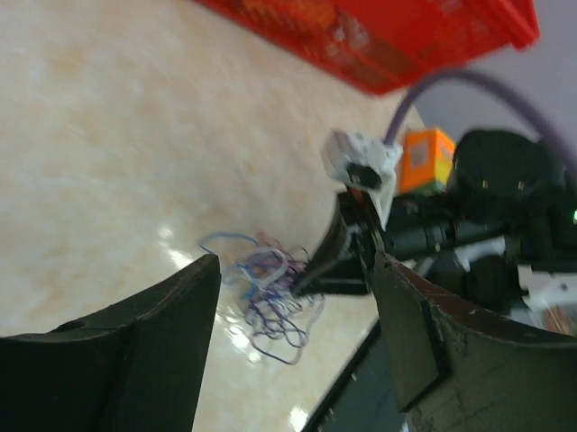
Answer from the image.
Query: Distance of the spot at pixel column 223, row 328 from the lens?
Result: About 364 millimeters.
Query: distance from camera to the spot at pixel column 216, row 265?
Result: About 141 millimeters.
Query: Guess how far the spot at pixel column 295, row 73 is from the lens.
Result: About 507 millimeters.
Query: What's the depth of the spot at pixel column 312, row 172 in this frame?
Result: About 488 millimeters.
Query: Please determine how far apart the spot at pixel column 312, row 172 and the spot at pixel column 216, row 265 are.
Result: About 360 millimeters.
